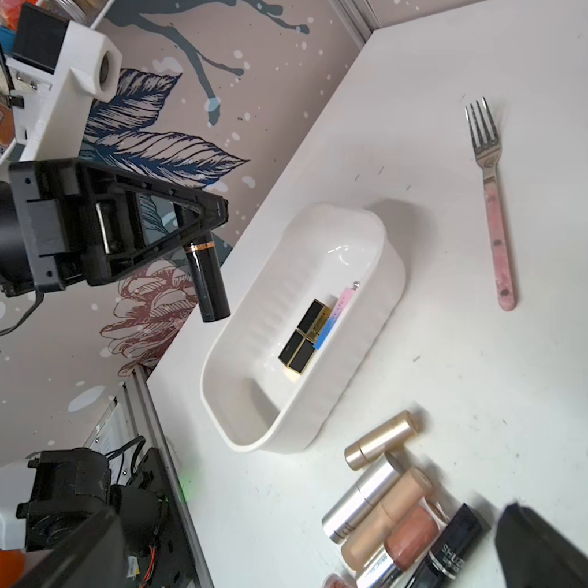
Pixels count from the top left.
Distance from the end of the fingers to the white storage box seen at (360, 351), please. [centimeters] Just the number. -> 27.3
Is the black gold-banded lipstick within 3.1cm of the gripper's line of approach? -> No
Along the viewing direction, how far away is the black gold-banded lipstick (centimeters)? Just the number. -> 25.6
